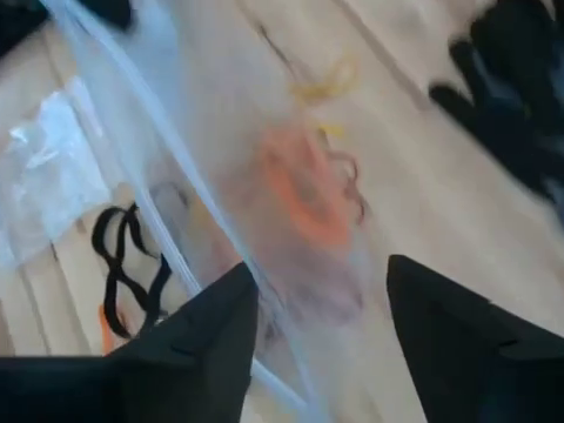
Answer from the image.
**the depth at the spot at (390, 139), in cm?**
32.8 cm.

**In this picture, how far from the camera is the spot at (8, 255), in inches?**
17.2 in.

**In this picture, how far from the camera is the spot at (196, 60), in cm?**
41.1 cm.

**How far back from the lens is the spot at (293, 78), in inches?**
14.6 in.

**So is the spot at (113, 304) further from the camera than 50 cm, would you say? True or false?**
False.

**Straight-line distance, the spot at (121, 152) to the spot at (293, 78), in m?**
0.201 m.

